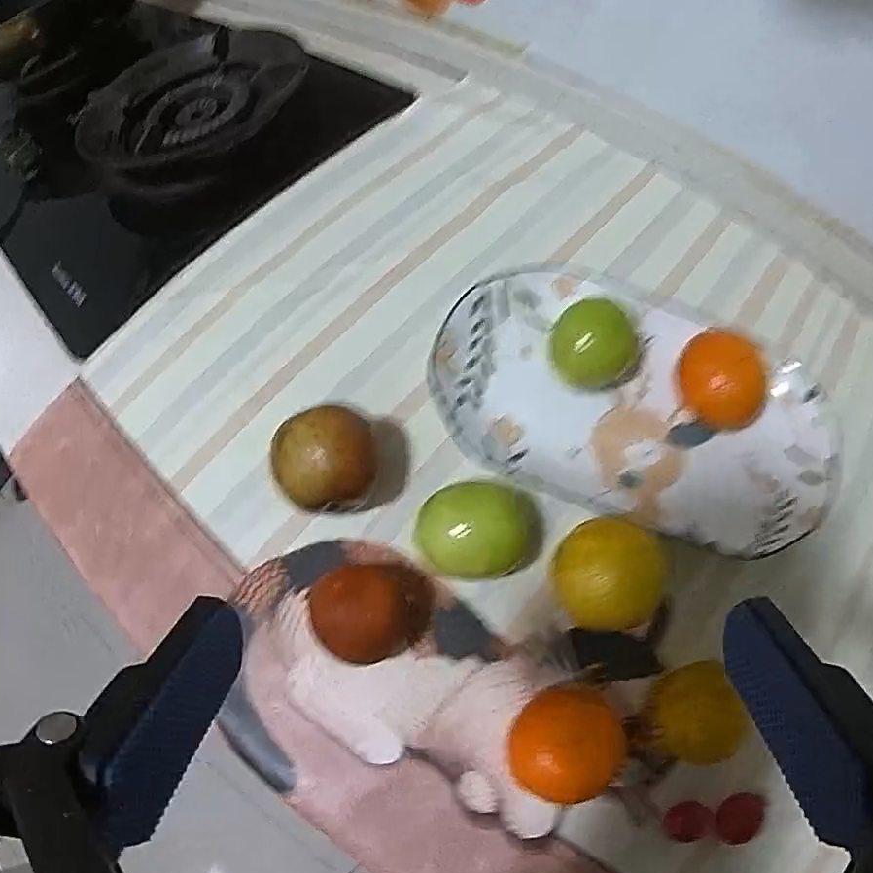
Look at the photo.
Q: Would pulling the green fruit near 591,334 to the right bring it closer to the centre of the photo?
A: no
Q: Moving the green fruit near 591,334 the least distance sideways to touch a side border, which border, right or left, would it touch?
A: right
